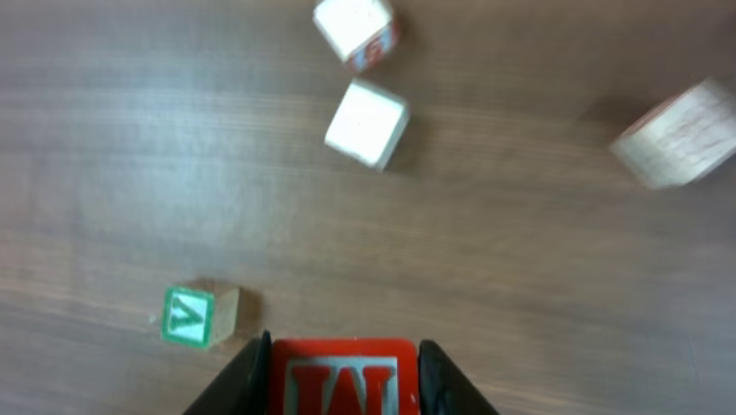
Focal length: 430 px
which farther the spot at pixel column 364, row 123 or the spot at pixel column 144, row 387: The spot at pixel column 144, row 387
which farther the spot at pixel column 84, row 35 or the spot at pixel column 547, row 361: The spot at pixel column 84, row 35
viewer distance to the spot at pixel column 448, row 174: 9.1 inches
